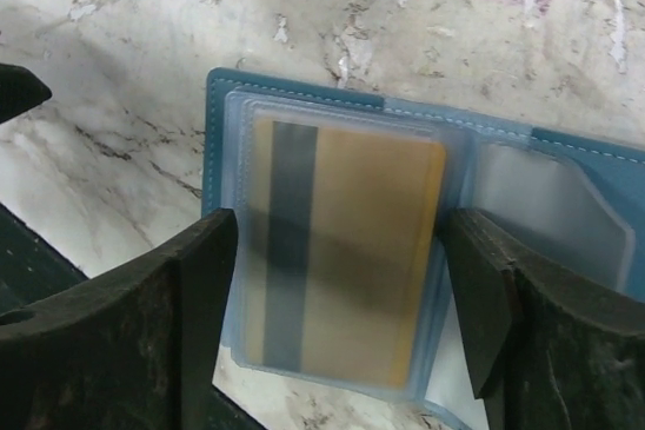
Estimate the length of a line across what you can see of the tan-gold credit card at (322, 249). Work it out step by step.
Real span ≈ 5.4 cm
Endpoints: (246, 237), (426, 266)
Apparent span = √((426 − 246)² + (266 − 237)²) = 182 px
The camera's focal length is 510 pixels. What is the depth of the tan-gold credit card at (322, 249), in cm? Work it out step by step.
Distance = focal length × real span ÷ apparent span = 510 × 5.4 ÷ 182 = 15.1 cm
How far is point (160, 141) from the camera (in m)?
0.191
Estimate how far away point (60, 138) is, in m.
0.213
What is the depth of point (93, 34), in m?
0.190
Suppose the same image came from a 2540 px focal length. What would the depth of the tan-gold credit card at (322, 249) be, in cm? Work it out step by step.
Distance = focal length × real span ÷ apparent span = 2540 × 5.4 ÷ 182 = 75.4 cm
